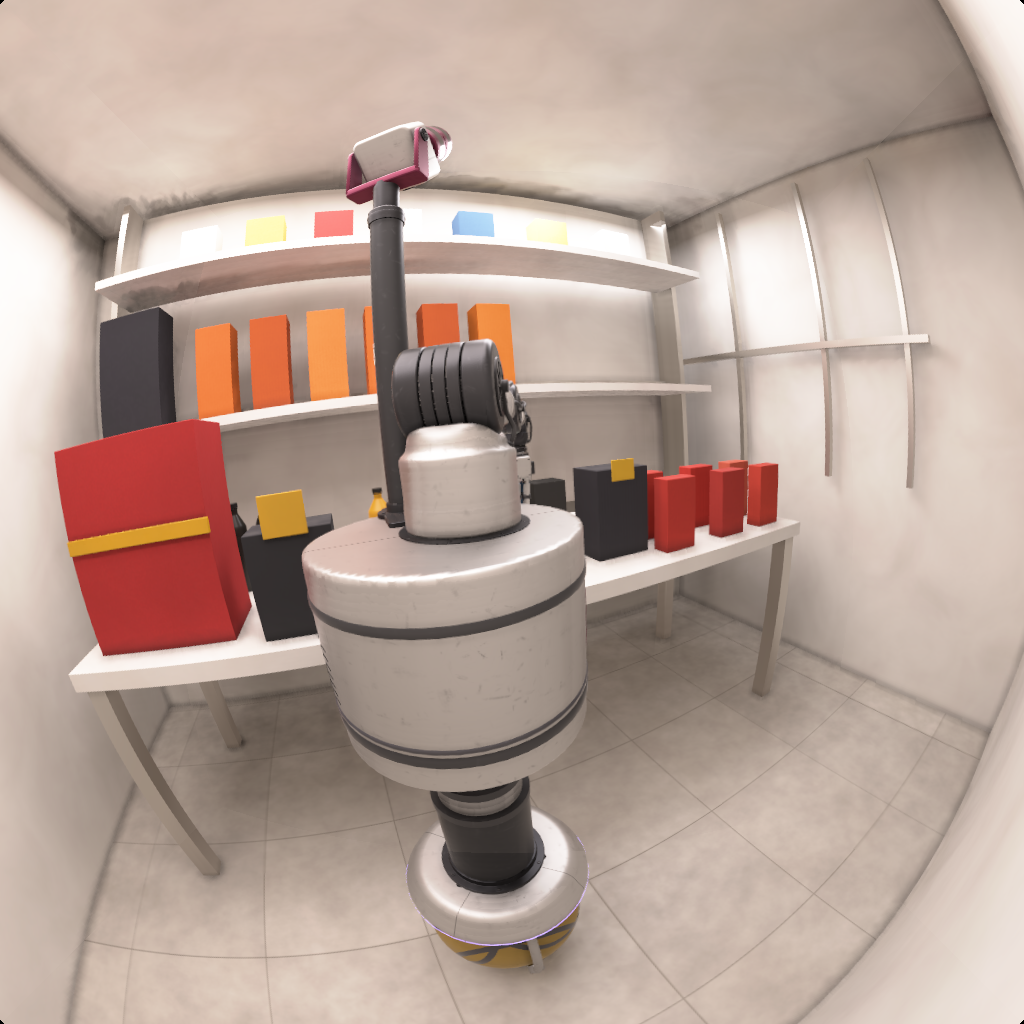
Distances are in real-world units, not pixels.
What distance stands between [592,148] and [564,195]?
0.454 m

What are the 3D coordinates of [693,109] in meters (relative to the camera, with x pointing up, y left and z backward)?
(1.475, -0.665, -1.003)

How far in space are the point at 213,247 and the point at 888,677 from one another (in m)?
3.165

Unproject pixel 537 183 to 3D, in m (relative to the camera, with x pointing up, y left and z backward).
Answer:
(1.569, -0.122, -1.662)

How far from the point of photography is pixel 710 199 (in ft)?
5.626

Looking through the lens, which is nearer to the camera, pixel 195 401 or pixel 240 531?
pixel 240 531

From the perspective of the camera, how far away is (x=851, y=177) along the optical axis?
3.396ft

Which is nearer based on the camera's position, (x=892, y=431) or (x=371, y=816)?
(x=371, y=816)

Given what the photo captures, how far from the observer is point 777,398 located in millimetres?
1784

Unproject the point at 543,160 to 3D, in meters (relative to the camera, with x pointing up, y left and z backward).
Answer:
(1.527, -0.137, -1.454)

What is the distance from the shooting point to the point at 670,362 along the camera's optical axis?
80.07 inches

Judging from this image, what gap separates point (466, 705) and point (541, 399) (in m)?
1.677

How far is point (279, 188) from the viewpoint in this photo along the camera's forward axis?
1332 millimetres

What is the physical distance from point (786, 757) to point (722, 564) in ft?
4.270

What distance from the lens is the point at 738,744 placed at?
129.4 cm

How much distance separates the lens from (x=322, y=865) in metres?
0.902

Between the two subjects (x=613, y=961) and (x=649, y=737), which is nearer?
(x=613, y=961)

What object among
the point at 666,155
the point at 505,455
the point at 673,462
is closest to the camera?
the point at 505,455

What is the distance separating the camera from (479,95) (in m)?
0.988

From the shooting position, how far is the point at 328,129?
3.387 feet

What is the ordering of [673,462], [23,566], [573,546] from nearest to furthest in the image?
1. [573,546]
2. [23,566]
3. [673,462]

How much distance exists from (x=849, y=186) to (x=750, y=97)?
24.88 inches

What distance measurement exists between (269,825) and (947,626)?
2.603 metres
